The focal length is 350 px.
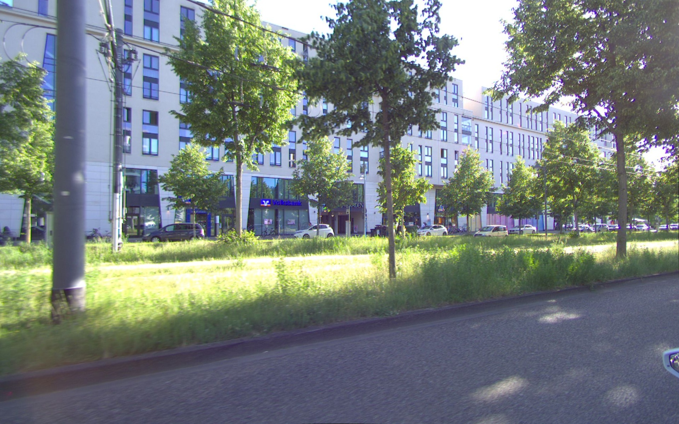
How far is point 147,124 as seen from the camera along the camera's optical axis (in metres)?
39.5

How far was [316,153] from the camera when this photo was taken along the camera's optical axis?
3068 centimetres

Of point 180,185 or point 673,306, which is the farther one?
point 180,185

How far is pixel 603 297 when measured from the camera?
22.0ft

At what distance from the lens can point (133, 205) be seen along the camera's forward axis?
37.1 metres

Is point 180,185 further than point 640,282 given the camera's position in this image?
Yes

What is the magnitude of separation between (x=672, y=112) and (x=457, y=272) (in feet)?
36.2

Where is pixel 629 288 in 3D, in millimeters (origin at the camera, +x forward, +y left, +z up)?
(7719, -6365, -1571)

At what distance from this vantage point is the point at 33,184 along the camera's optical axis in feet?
67.3

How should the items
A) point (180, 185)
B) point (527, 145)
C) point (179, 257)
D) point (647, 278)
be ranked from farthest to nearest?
point (527, 145), point (180, 185), point (179, 257), point (647, 278)

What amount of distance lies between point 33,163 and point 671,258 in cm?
2978

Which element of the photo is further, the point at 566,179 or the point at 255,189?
the point at 255,189

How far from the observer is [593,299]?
21.7 ft

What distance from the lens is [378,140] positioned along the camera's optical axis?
6.75 metres

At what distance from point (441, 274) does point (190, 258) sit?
9.42m

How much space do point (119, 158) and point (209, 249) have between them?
193 inches

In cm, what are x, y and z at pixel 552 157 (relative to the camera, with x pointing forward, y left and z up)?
(3274, -1975, 514)

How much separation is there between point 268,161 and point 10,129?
102 feet

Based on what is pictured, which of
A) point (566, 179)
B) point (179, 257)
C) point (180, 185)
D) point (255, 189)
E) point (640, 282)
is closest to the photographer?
point (640, 282)

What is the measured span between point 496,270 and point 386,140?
3.30 m

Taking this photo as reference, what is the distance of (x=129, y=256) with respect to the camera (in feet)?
40.4

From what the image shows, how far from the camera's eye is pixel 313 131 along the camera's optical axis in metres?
6.19

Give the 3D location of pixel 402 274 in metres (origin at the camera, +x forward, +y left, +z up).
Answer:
(6.82, -1.19, -1.14)
